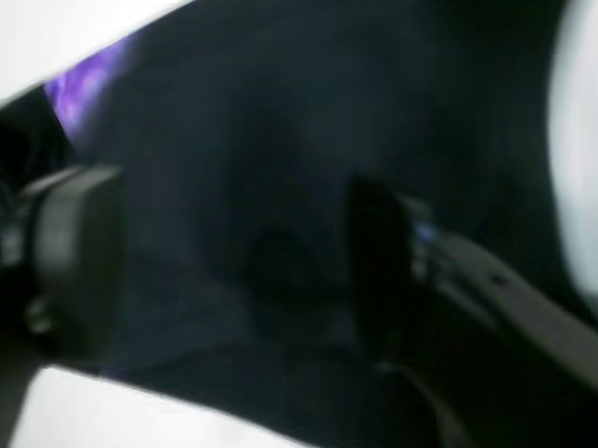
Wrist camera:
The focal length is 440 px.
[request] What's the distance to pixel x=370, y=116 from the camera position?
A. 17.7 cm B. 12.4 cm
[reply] A
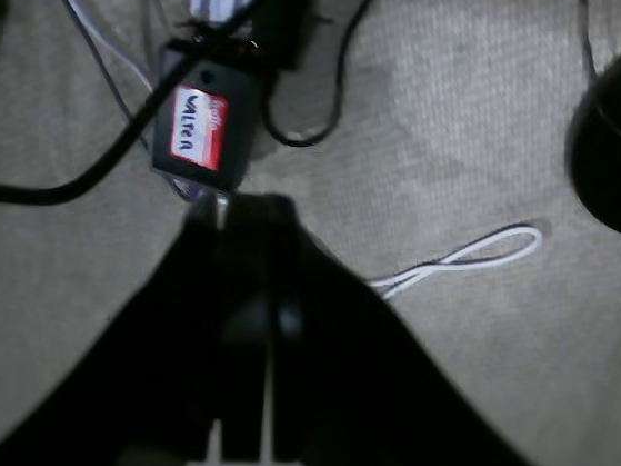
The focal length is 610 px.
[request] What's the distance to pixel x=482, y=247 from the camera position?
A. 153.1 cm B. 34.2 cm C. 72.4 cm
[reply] C
